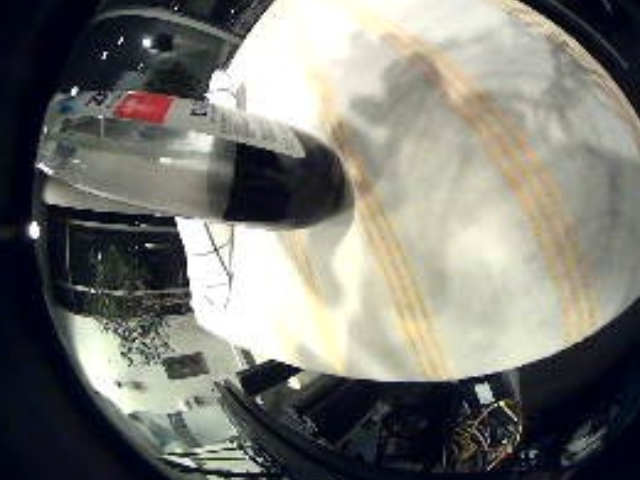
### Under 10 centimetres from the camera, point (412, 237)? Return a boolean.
true

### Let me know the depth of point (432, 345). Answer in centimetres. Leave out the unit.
6.9

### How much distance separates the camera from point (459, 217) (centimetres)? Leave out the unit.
5.7

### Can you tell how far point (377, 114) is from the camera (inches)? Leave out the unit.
3.1

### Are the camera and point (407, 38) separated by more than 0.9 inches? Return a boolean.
true

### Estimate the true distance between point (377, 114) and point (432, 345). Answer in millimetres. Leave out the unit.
117

